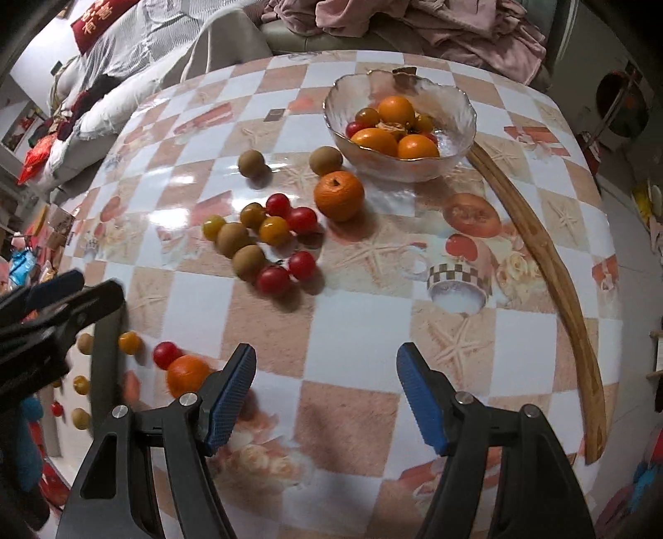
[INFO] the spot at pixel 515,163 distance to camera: 18.1 centimeters
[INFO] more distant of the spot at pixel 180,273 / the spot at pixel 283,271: the spot at pixel 180,273
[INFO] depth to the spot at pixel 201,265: 19.5 centimeters
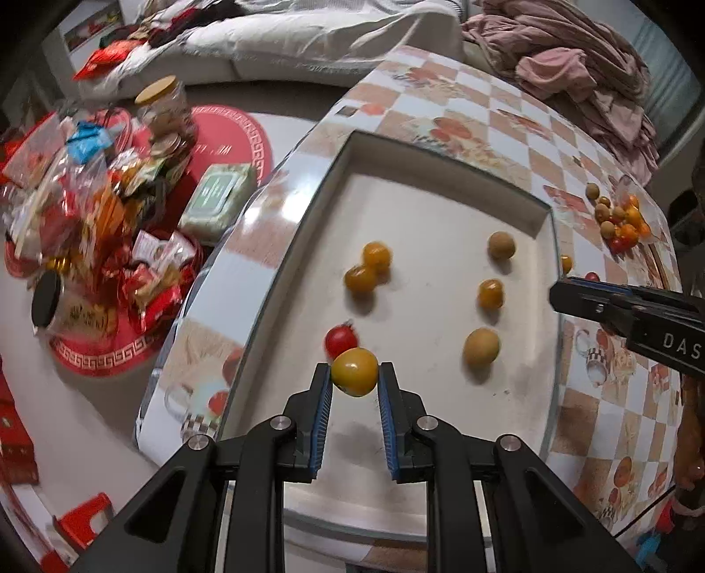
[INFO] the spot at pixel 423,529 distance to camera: 12.4 centimeters
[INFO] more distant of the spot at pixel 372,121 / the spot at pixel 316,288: the spot at pixel 372,121
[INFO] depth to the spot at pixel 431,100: 29.6 centimeters
